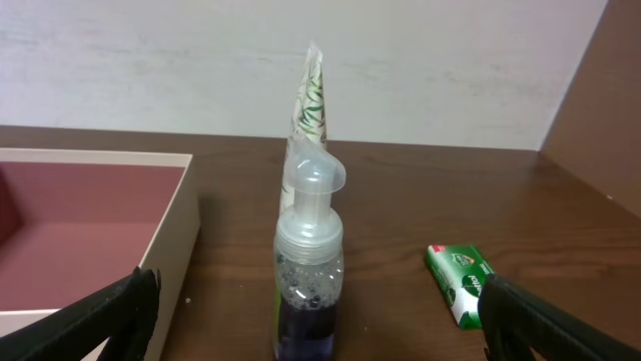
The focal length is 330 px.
The bottle located at <308, 271> is located 3.7 inches from the end effector's fingertips.
I need to move sideways to line up with the white tube located at <308, 100>, and the move is 0.3 inches to the left.
To line the gripper up with the white tube located at <308, 100> in its own frame, it must move 0.9 inches up.
The lateral correction needed for the green packet located at <460, 281> is to the right.
From the look of it, the green packet located at <460, 281> is 11.9 inches from the camera.
From where the picture was taken, the white tube located at <308, 100> is about 9.9 inches away.
